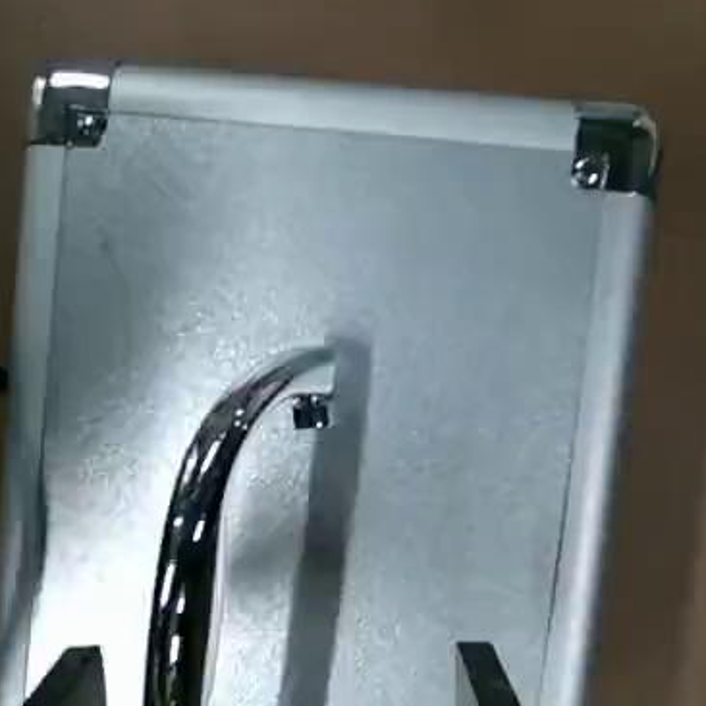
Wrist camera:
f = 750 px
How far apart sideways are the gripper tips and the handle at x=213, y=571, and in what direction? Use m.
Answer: 0.017 metres to the left
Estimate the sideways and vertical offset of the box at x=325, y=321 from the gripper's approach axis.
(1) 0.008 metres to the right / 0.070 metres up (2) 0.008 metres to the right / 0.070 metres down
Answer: (1)
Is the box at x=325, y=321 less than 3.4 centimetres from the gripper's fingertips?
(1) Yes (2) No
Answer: (2)
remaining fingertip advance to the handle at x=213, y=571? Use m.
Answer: 0.011 metres
